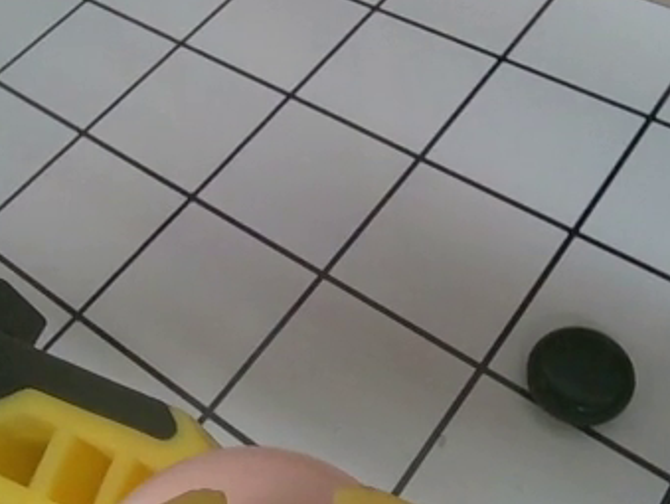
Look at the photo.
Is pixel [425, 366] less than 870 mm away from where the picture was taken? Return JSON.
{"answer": true}
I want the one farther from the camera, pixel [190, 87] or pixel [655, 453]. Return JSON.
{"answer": "pixel [190, 87]"}
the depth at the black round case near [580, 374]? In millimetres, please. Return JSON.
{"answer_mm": 380}
